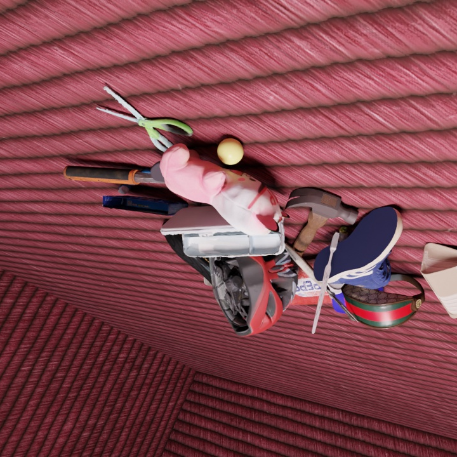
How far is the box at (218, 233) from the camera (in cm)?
103.9
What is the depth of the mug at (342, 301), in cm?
125.1
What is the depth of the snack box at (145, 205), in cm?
118.4
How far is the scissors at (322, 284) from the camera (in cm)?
109.4
